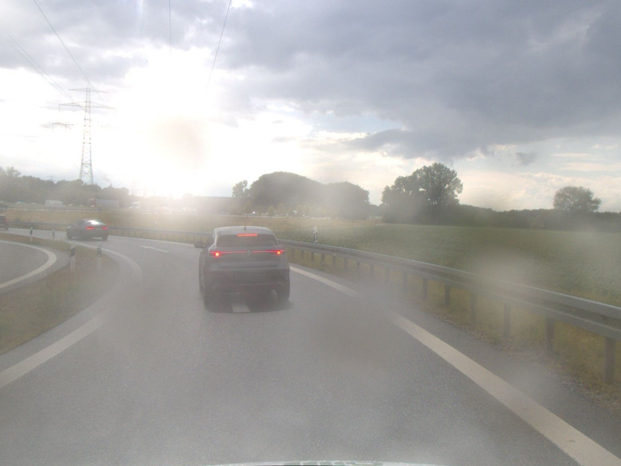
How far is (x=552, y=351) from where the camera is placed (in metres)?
7.49

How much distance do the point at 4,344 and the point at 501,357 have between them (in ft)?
21.5

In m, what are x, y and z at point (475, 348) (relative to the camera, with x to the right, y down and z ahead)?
(2.02, 1.35, 7.73)

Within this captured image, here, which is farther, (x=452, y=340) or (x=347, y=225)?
(x=347, y=225)

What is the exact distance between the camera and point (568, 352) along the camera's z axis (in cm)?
781

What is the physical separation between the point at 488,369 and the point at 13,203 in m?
56.4

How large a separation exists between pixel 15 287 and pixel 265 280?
274 inches

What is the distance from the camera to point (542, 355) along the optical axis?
7423 mm

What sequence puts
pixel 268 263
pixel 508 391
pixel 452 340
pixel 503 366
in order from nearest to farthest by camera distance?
pixel 508 391 → pixel 503 366 → pixel 452 340 → pixel 268 263

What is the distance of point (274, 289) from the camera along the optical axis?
11.9 meters

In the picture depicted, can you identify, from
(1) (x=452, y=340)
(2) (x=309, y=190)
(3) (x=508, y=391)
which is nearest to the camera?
(3) (x=508, y=391)

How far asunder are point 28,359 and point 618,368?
6.64 meters

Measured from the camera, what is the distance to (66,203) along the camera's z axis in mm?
19764

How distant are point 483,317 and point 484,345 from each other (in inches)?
119

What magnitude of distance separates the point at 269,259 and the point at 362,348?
4.32 meters

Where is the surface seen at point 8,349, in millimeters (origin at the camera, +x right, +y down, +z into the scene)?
(-4121, 1514, 8496)

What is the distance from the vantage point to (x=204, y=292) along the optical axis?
455 inches

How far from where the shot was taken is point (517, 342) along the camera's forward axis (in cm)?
818

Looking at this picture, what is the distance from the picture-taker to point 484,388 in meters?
6.31

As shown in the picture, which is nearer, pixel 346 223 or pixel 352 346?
pixel 352 346

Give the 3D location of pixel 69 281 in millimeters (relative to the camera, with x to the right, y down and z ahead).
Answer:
(-6553, 1267, 16948)

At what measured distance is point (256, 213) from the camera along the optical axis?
11665 millimetres

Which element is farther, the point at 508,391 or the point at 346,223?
the point at 346,223
